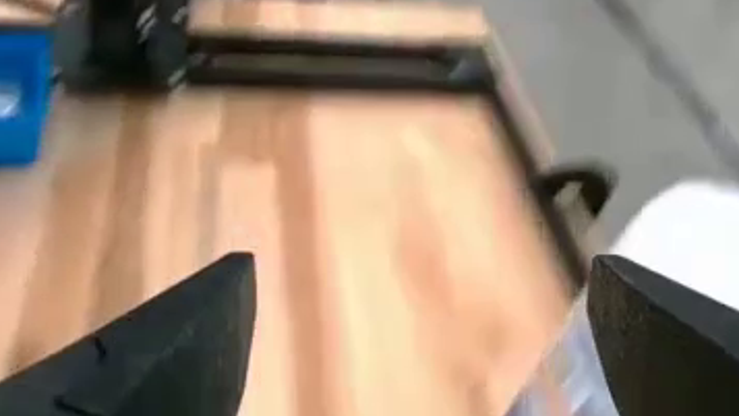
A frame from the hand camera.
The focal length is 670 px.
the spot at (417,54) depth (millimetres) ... 707
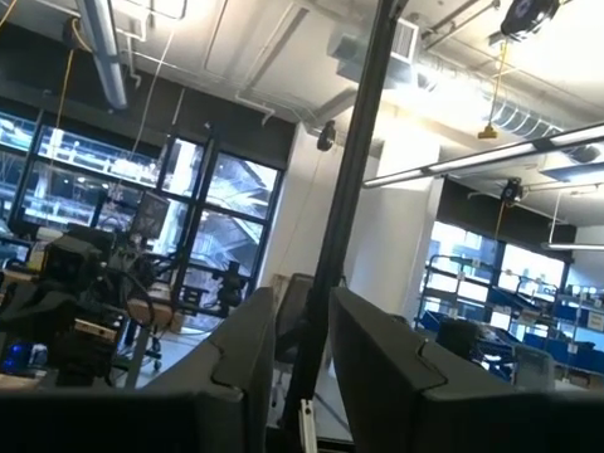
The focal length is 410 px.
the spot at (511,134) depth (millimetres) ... 3382
